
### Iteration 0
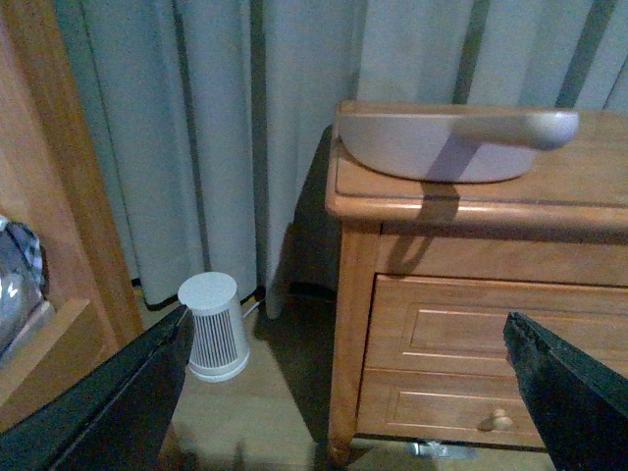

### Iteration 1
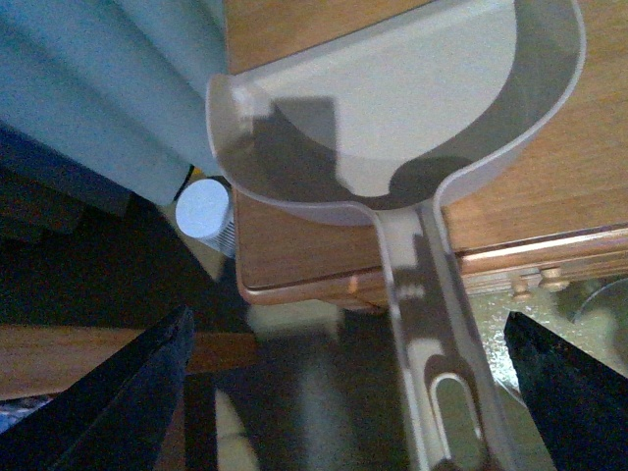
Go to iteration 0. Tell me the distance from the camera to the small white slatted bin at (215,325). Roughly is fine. 722 mm
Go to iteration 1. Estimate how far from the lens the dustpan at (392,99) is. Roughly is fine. 276 mm

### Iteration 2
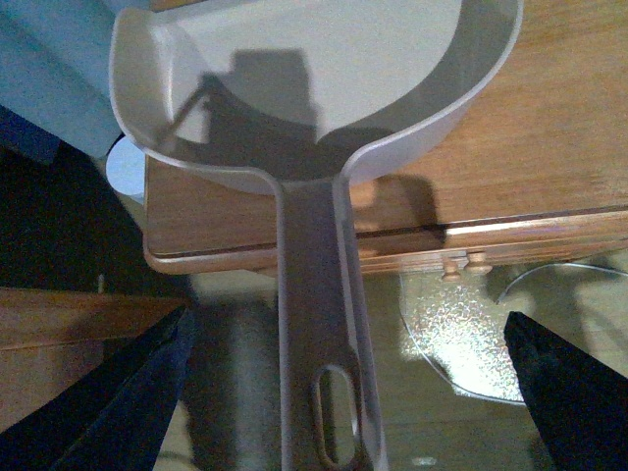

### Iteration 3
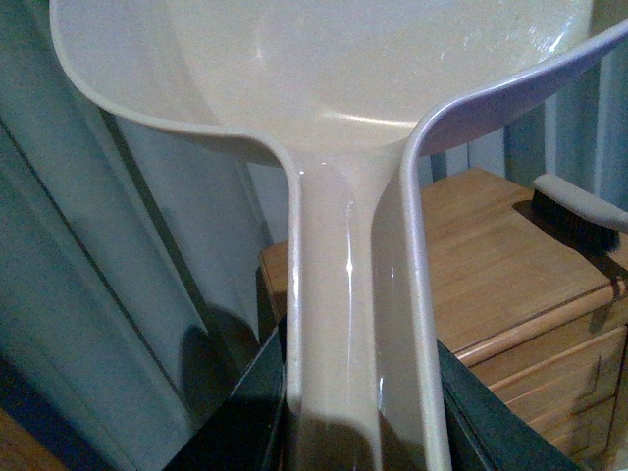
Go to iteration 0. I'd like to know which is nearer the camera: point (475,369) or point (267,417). point (475,369)
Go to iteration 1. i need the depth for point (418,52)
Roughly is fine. 279 mm
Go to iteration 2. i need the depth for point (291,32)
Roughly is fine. 253 mm
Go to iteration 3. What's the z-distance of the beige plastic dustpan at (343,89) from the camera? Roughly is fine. 174 mm
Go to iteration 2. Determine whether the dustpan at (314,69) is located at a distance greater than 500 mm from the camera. no
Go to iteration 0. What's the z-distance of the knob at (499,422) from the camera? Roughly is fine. 516 mm
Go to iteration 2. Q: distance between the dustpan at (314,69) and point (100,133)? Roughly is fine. 657 mm
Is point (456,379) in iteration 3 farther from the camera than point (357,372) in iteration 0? no
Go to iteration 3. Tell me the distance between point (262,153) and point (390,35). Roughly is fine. 106 mm
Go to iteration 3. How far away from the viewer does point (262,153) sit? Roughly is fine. 104 mm
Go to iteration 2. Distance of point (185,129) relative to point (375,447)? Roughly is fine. 212 mm
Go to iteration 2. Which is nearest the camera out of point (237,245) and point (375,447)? point (375,447)
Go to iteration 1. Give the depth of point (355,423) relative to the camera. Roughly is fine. 700 mm
